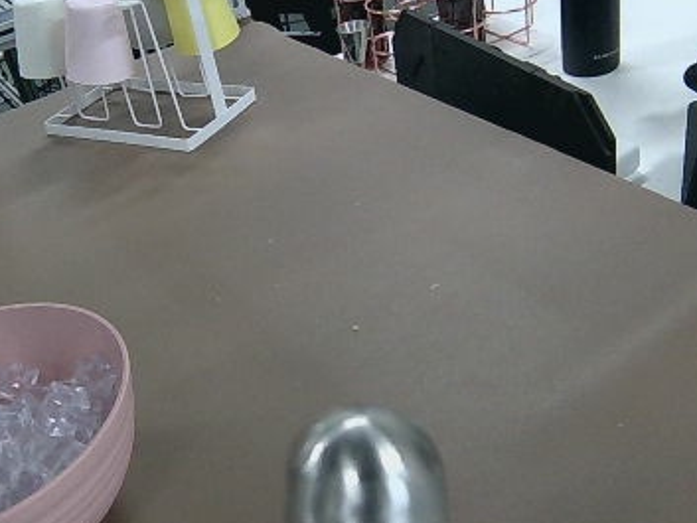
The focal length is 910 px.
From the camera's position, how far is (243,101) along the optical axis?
3.362 feet

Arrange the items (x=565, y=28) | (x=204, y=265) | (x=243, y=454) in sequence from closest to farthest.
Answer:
(x=243, y=454) → (x=204, y=265) → (x=565, y=28)

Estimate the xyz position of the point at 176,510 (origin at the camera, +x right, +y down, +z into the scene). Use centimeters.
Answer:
(-10.6, 15.3, 55.7)

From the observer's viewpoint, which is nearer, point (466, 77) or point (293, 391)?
point (293, 391)

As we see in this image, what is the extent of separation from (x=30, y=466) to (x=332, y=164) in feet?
1.528

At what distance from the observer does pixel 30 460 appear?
1.655 feet

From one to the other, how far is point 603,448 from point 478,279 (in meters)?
0.186

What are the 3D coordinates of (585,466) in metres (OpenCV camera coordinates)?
(0.135, 0.118, 0.537)

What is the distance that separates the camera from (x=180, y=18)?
0.958 meters

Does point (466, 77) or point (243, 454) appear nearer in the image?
point (243, 454)

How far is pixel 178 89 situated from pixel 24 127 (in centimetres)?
20.2

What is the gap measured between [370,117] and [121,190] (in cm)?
26.9

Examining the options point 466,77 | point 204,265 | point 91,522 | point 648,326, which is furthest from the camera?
point 466,77

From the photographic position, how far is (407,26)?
1068 millimetres

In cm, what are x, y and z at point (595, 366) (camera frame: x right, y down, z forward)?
(15.8, 6.7, 60.2)

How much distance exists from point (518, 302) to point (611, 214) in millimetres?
131

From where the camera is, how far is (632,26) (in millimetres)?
1275

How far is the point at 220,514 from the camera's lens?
0.549 m

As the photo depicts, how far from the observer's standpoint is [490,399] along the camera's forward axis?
59.2cm

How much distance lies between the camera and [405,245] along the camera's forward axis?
2.462 ft

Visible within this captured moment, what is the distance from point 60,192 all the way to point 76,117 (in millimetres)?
180

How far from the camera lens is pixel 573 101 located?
0.831 m
